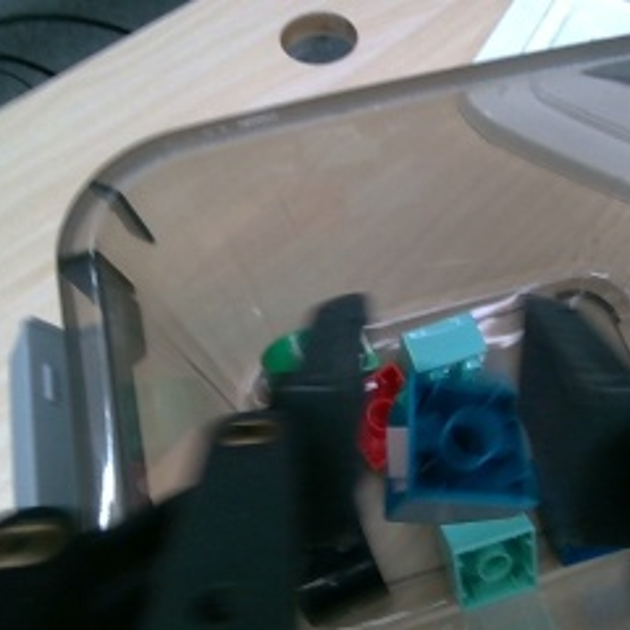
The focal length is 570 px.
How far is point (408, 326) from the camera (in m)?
0.275
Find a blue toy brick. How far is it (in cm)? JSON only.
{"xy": [444, 345], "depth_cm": 23.5}
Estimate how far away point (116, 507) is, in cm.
10.9
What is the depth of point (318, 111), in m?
0.166
